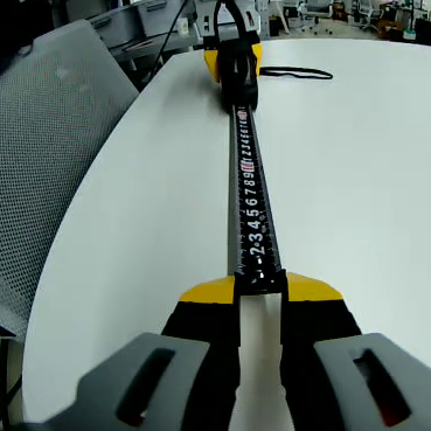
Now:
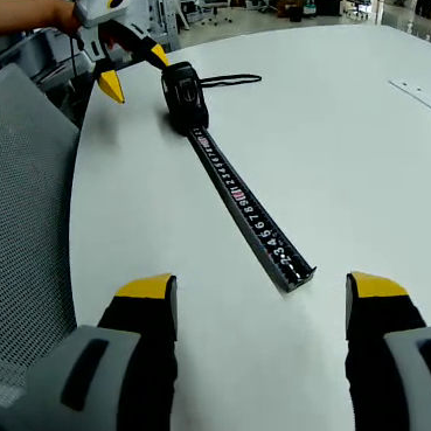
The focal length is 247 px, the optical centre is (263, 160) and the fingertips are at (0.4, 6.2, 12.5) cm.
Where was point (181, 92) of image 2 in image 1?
[229, 62]
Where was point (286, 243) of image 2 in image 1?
[269, 231]
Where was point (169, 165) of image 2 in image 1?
[201, 137]
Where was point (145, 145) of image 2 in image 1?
[189, 115]
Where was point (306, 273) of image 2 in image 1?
[274, 280]
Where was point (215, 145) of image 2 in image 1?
[252, 120]
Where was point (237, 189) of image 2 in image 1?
[250, 161]
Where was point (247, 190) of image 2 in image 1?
[259, 165]
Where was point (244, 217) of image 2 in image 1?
[238, 189]
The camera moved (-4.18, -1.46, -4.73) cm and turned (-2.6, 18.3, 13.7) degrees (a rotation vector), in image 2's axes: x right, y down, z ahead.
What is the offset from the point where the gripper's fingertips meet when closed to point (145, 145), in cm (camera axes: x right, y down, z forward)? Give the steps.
Same point in image 1: (189, 115)
Lens distortion: too large to triangulate
Depth ≈ 30.9 cm
Right of the camera ≈ -16.0 cm
Down from the camera ≈ -2.1 cm
Offset = (right, down, depth) - fingertips = (-16.0, -2.1, 30.9) - (0.4, 6.2, 12.5) = (-16.4, -8.3, 18.4) cm
Between the fingers? no
